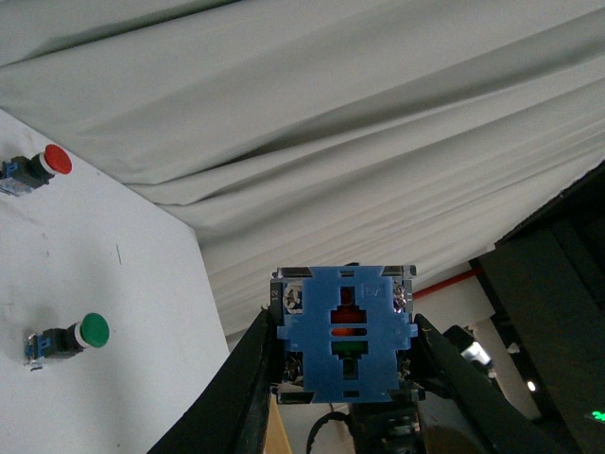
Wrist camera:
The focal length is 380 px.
the cap at [93, 328] z-depth	0.391 m.
the cap at [93, 328] breadth	0.031 m.
